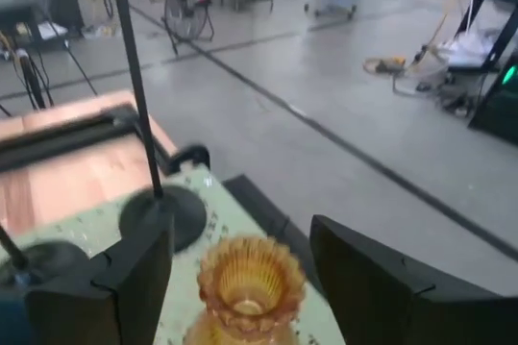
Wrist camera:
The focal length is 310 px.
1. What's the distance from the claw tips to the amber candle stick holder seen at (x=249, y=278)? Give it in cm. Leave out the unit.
2.0
